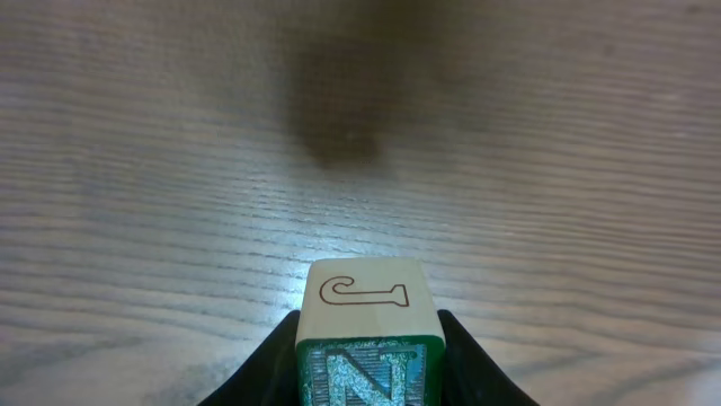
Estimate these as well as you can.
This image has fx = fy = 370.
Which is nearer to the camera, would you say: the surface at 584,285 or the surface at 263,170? The surface at 263,170.
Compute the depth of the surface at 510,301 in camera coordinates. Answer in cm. 17.7 cm.
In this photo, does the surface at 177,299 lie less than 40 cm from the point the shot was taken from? Yep.
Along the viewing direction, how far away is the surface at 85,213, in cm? 15.3 cm.
